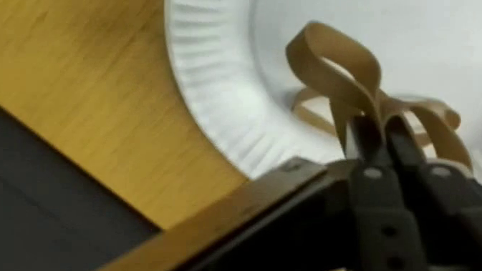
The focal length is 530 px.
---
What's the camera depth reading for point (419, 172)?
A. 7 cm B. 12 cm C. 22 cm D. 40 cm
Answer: B.
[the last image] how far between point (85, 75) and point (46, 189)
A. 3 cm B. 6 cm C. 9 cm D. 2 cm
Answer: C.
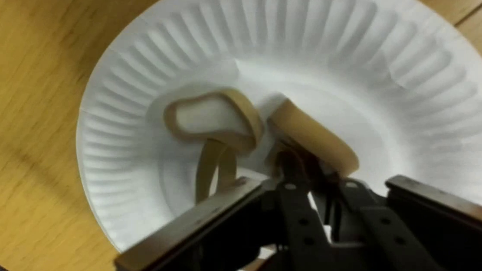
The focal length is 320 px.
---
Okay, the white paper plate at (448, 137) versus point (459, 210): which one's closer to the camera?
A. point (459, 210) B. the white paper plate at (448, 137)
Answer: A.
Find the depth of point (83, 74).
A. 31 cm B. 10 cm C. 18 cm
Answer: C.
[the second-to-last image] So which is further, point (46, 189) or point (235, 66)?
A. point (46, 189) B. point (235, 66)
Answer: A.
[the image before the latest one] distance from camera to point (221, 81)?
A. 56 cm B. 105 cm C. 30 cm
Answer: C.
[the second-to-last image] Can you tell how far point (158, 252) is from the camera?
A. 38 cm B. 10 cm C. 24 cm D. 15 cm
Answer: B.
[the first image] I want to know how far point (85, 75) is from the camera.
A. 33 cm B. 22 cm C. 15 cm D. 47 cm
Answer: A.
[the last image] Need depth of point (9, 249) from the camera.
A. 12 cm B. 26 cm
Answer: B.
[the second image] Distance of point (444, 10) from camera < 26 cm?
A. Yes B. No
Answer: A.
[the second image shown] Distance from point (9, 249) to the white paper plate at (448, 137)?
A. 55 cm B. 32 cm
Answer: B.
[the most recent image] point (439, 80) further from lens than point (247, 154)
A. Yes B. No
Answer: B.
